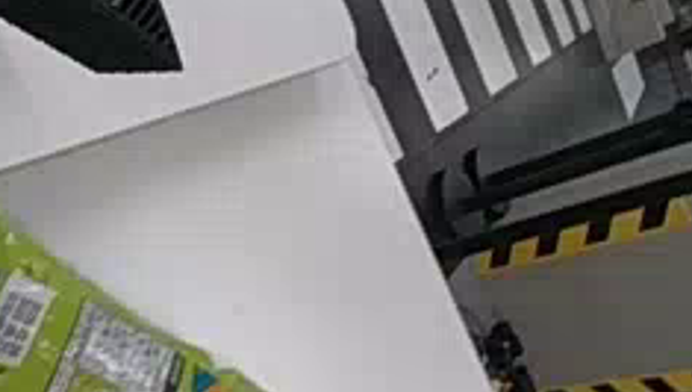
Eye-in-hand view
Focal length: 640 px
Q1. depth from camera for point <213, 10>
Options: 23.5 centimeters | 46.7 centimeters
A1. 46.7 centimeters

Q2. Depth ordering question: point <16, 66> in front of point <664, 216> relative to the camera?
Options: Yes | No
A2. Yes

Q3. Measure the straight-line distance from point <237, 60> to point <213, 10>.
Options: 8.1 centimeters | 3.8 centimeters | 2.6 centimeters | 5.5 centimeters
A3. 3.8 centimeters

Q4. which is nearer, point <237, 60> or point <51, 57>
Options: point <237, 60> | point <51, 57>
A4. point <51, 57>

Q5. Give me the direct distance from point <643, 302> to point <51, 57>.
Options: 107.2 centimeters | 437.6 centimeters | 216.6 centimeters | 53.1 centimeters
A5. 216.6 centimeters

